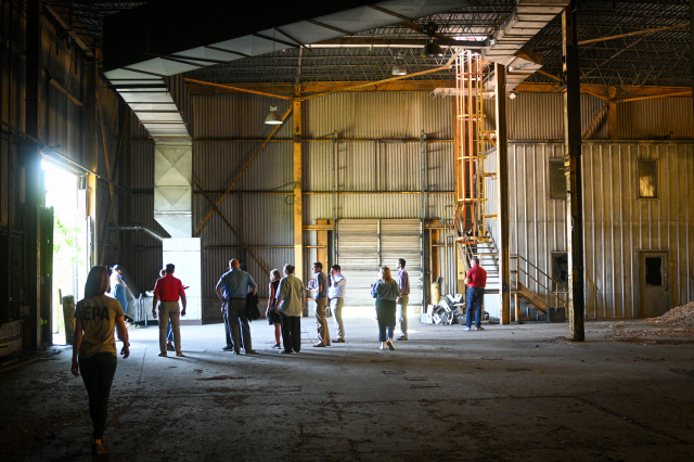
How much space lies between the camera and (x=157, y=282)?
1241cm

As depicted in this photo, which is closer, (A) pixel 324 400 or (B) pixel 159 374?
(A) pixel 324 400

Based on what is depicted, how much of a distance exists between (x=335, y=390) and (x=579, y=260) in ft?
25.3

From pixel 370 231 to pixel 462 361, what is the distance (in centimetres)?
1389

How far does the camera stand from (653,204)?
2194cm

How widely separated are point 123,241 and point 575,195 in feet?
56.9

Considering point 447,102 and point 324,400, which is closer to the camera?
point 324,400

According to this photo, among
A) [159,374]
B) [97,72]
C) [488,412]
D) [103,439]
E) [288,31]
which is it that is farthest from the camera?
[97,72]

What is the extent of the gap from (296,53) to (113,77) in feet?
30.9

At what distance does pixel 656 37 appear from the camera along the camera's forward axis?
21.6 meters

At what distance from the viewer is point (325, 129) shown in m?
25.1

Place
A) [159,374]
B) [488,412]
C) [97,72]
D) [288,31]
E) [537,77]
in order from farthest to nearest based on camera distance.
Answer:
1. [537,77]
2. [97,72]
3. [288,31]
4. [159,374]
5. [488,412]

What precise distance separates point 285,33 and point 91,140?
31.7 feet

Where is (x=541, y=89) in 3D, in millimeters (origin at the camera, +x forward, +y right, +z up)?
(25516, 8193, 5957)

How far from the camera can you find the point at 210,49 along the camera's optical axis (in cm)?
1281

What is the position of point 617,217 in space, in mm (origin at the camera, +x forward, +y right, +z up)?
(21797, 9729, 487)

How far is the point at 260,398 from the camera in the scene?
8086 mm

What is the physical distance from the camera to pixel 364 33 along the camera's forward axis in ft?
68.9

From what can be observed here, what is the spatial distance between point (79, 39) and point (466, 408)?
50.4 feet

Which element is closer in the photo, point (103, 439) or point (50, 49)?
point (103, 439)

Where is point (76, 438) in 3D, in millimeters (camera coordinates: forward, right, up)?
(6305, -2814, -2160)

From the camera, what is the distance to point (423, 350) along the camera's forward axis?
41.6 ft

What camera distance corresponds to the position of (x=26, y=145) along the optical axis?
13461 millimetres
